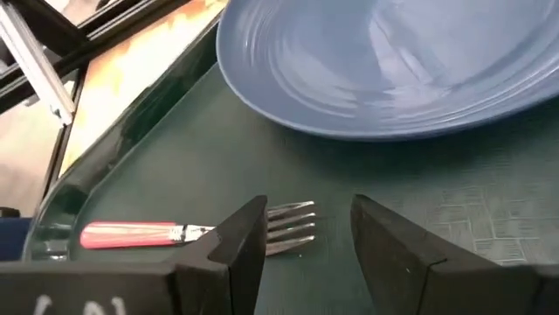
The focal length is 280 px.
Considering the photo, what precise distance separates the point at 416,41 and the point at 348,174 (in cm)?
9.9

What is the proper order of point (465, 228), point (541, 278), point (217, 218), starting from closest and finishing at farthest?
1. point (541, 278)
2. point (465, 228)
3. point (217, 218)

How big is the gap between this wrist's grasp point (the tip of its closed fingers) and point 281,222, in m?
0.06

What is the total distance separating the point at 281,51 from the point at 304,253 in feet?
0.49

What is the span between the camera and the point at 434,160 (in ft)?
0.48

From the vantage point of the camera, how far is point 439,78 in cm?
16.1

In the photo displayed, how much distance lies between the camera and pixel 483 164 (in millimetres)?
136

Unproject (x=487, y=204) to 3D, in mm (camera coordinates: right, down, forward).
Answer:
(93, 20, 128)

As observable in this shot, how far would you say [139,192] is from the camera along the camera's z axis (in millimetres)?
224

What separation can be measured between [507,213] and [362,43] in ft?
0.44

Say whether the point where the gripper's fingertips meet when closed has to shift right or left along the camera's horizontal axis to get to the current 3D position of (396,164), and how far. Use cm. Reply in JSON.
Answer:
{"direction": "right", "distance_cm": 5.1}

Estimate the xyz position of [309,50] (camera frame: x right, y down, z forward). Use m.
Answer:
(0.020, -0.082, 0.212)

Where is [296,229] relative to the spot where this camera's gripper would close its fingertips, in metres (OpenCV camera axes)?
(-0.003, 0.021, 0.048)

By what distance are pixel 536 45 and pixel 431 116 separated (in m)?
0.07

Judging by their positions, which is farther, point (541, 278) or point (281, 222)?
point (281, 222)

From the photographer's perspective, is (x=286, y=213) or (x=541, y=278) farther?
(x=286, y=213)

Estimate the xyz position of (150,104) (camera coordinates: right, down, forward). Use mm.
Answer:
(-118, -49, 251)

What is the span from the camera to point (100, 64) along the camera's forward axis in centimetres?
36.1

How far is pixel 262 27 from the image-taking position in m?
0.23

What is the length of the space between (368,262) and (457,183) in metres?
0.08

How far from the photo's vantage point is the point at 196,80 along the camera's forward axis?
259 millimetres

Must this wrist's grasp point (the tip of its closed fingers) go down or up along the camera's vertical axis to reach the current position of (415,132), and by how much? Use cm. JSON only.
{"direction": "up", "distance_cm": 3.0}

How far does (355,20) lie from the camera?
208 mm

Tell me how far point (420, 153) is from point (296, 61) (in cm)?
11.1

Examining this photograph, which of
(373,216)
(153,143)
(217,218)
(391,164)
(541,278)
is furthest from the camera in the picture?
(153,143)

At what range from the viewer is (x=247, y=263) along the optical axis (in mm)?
76
